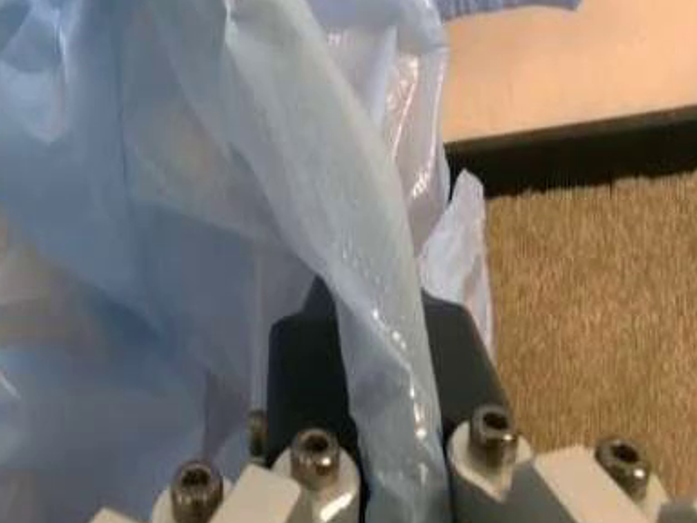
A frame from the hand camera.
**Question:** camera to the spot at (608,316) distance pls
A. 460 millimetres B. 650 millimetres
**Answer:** A.

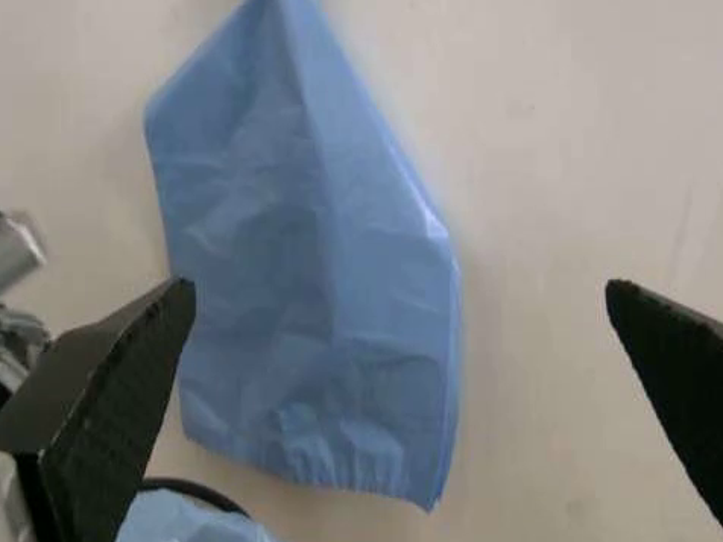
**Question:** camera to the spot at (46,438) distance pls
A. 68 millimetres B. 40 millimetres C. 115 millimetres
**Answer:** A.

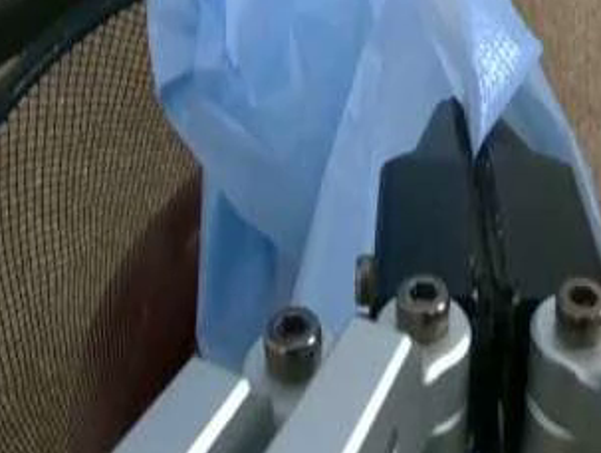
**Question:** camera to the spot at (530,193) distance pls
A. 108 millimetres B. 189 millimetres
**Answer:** A.

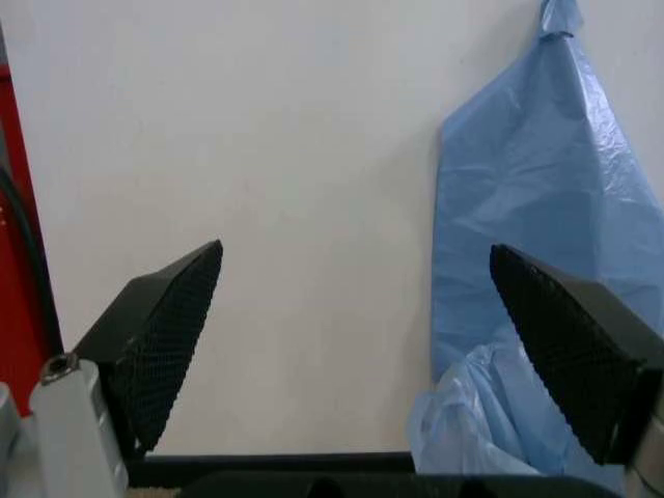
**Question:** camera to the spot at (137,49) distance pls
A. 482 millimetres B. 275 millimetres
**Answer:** A.

